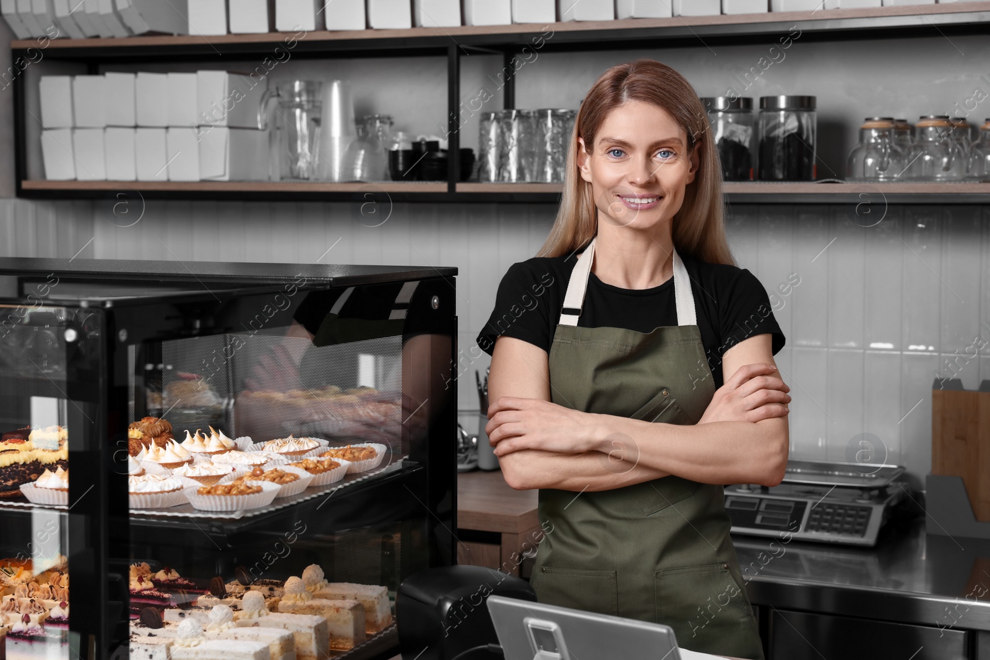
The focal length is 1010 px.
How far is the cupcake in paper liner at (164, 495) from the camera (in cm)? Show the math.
Endpoints: (129, 485), (200, 485)
True size ≈ 6.7 cm
Size in the image = 200 - 129 = 71 px
Depth = focal length × true size / size in the image = 1010 × 6.7 / 71 = 95.3 cm
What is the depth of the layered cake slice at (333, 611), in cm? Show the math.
Endpoints: (278, 603), (365, 638)
True size ≈ 10.7 cm
Size in the image = √((365 - 278)² + (638 - 603)²) = 94 px
Depth = focal length × true size / size in the image = 1010 × 10.7 / 94 = 115.0 cm
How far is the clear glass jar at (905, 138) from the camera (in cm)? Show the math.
Endpoints: (904, 119), (904, 153)
True size ≈ 7.9 cm
Size in the image = 153 - 119 = 34 px
Depth = focal length × true size / size in the image = 1010 × 7.9 / 34 = 234.7 cm
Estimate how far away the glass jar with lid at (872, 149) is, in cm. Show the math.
Endpoints: (875, 117), (875, 181)
True size ≈ 14.6 cm
Size in the image = 181 - 117 = 64 px
Depth = focal length × true size / size in the image = 1010 × 14.6 / 64 = 230.4 cm
